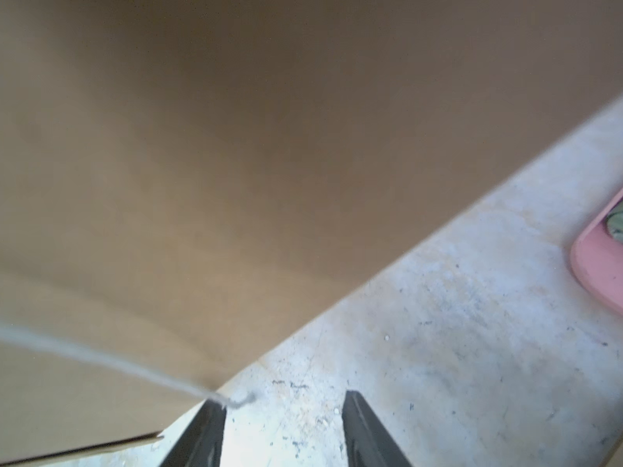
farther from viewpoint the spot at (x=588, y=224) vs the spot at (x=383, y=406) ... The spot at (x=588, y=224)
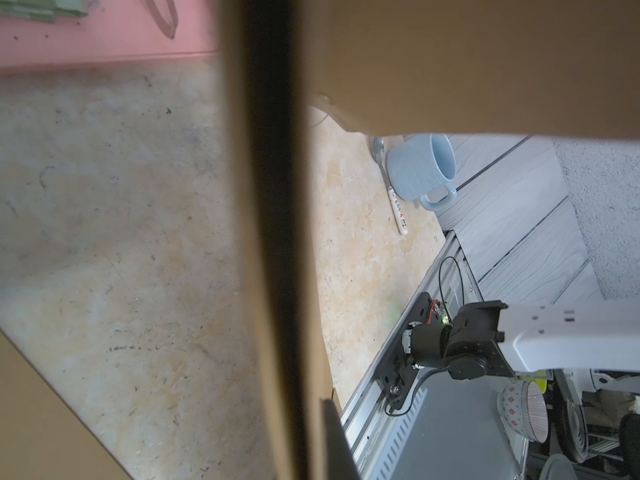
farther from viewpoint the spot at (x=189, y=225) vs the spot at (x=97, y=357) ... The spot at (x=189, y=225)
